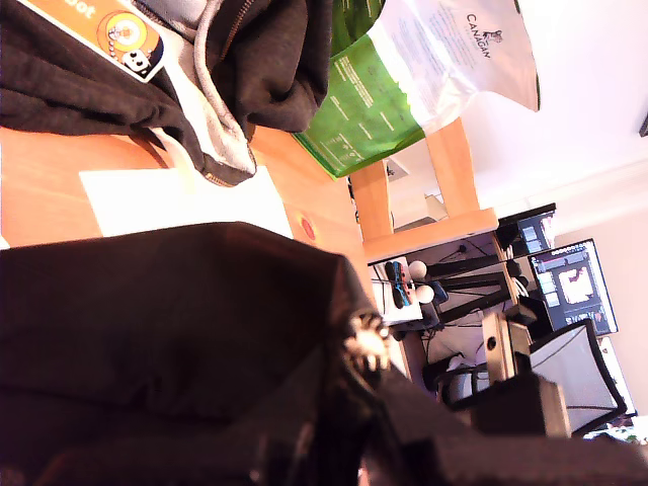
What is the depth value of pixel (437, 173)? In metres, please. 0.701
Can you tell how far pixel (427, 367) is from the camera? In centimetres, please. 312.5
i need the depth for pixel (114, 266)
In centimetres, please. 19.2
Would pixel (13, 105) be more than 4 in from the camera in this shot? Yes
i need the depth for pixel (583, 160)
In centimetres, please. 209.6
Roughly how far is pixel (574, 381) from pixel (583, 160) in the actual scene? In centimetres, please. 98.7
